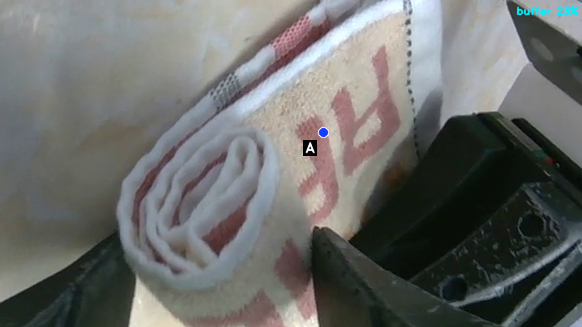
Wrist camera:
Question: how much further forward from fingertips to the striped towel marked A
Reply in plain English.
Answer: Something like 3.7cm.

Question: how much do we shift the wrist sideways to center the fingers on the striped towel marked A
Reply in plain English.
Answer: That's 3.5cm right.

